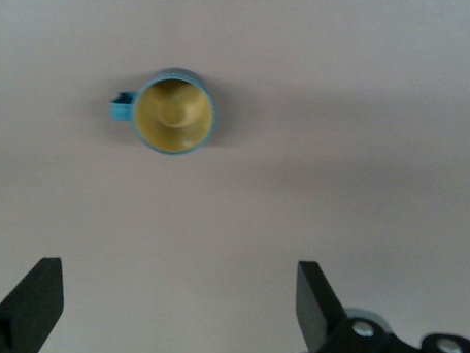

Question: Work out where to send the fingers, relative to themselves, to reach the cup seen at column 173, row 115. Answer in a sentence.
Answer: 1.2 inches to the left, 1.2 inches up and 13.2 inches forward to get there.

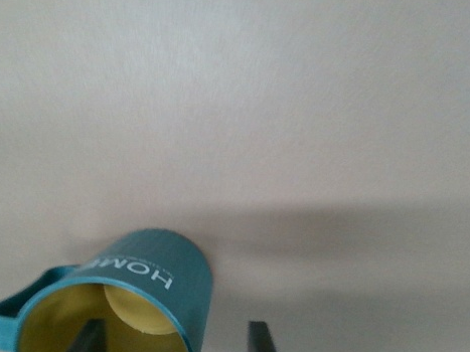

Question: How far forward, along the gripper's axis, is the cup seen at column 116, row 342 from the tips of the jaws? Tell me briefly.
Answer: Close to 2.6 inches.

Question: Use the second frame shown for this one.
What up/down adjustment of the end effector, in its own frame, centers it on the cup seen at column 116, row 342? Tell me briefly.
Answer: 1.4 inches down.

